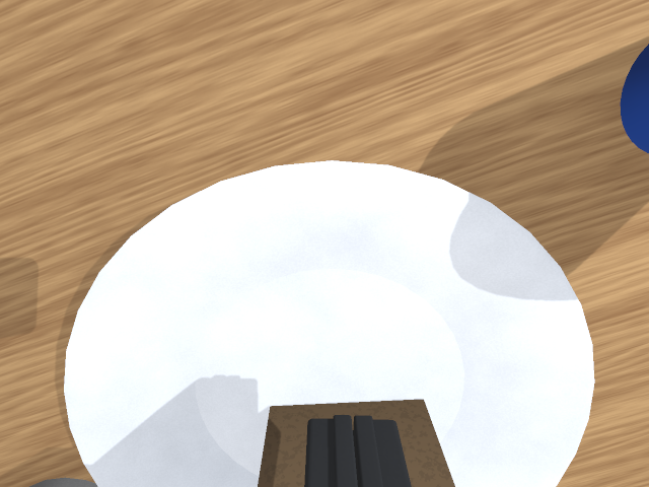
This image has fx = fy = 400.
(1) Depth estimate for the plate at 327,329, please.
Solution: 17.6 cm
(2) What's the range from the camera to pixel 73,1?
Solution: 13.7 cm
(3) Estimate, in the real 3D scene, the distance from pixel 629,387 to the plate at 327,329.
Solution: 15.3 cm
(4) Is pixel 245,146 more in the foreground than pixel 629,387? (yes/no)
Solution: yes
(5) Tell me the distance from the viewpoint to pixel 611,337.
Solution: 18.5 cm
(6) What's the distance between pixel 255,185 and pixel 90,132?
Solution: 7.1 cm
